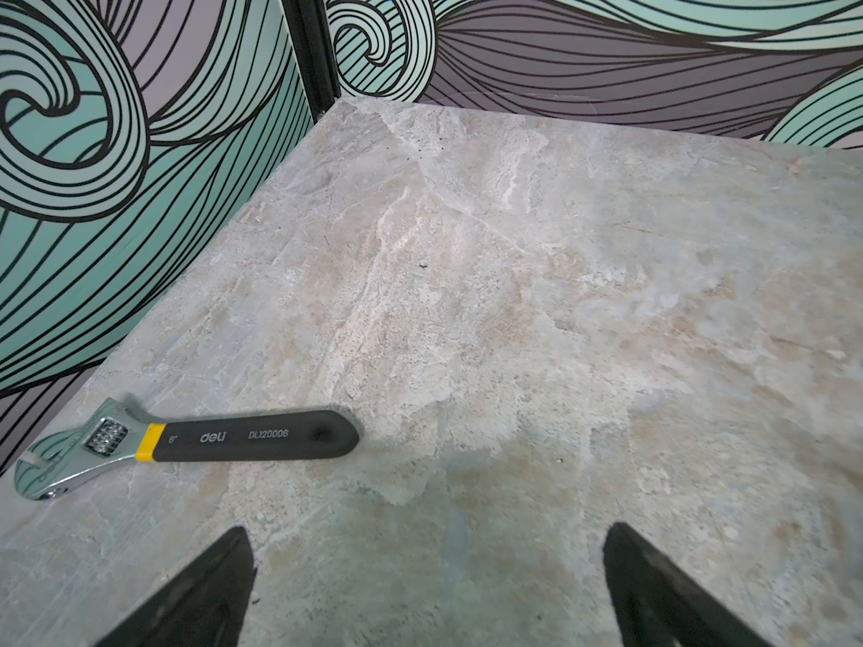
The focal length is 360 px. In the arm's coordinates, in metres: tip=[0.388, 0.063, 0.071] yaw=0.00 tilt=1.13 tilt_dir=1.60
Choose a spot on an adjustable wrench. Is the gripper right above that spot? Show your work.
Adjustable wrench: at (184, 442)
Where the gripper would land: (431, 576)
Offset right in the image: about -0.115 m
Offset up in the image: about 0.051 m
Image right, in the arm's axes = (cos(yaw), sin(yaw)) = (cos(0.00), sin(0.00)) = (1.000, 0.000)
Image up, in the arm's axes = (-sin(yaw), cos(yaw)) = (0.000, 1.000)
Move = offset right * image right + offset up * image up = -0.115 * (1.000, 0.000) + 0.051 * (0.000, 1.000) = (-0.115, 0.051) m
New position = tip + move = (0.388, 0.063) + (-0.115, 0.051) = (0.273, 0.114) m
Distance to move = sqrt((-0.115)^2 + 0.051^2) = 0.126 m
Lined up (within 0.02 m)? 0.126 >= 0.02, so no
